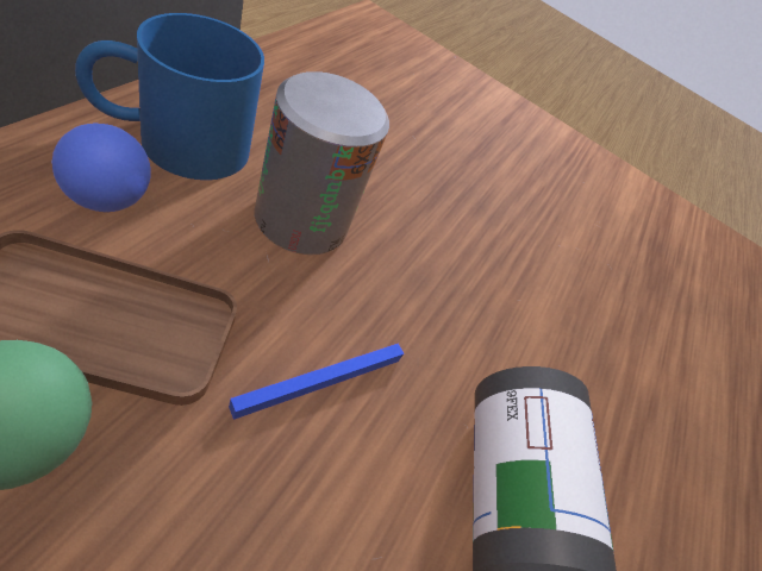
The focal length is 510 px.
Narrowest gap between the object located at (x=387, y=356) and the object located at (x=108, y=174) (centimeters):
15 cm
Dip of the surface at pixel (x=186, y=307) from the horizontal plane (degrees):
0°
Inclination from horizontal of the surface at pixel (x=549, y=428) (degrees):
18°
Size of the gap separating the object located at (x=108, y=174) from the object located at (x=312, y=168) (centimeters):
7 cm
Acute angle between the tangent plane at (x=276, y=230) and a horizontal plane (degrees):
90°
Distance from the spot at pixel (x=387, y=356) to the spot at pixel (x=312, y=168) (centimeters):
13 cm
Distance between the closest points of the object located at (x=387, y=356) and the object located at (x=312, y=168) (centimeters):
9 cm
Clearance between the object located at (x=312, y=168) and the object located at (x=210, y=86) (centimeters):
3 cm
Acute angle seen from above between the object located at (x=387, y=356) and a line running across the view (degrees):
29°
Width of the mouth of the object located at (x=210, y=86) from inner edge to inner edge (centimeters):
8 cm
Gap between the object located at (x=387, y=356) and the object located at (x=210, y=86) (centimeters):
18 cm
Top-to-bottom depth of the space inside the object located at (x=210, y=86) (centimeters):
8 cm
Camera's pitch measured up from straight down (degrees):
43°
